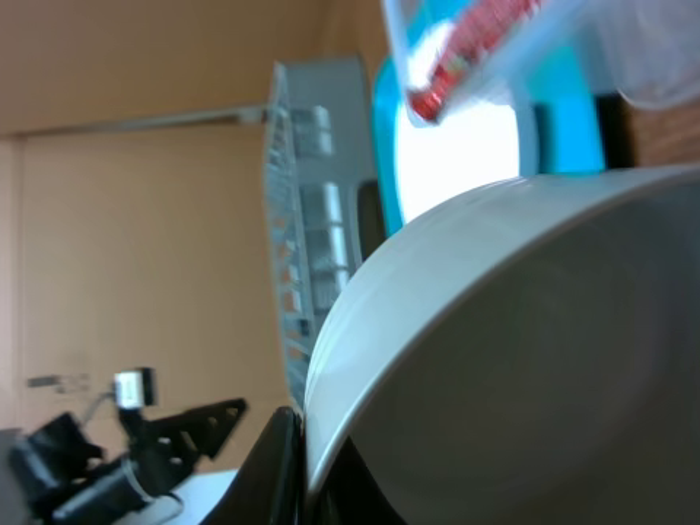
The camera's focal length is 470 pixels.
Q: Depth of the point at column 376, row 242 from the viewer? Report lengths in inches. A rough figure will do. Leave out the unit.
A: 23
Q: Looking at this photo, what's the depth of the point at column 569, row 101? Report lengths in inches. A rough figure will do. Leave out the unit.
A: 10
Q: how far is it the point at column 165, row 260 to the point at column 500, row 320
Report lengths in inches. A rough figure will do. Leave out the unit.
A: 41
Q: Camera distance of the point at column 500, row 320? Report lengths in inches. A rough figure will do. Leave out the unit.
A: 5
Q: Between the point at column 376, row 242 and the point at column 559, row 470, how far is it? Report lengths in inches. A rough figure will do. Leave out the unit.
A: 18
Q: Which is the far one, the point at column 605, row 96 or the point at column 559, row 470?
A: point at column 605, row 96
